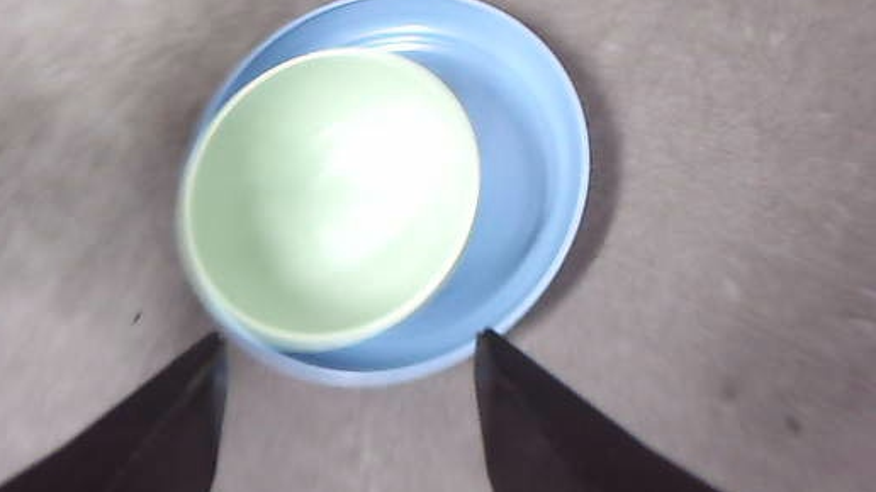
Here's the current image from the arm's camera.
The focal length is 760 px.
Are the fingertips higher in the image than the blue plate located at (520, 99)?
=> no
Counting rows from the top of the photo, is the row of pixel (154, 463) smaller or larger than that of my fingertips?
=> larger
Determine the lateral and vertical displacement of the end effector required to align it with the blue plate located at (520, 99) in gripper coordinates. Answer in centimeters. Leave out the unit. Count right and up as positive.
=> (8.4, -2.9)
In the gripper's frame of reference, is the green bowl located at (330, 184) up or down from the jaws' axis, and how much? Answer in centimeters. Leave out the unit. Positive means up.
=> -7.2
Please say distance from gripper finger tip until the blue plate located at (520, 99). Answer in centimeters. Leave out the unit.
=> 27.2
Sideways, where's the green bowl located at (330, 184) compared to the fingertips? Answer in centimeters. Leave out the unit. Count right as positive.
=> -0.8
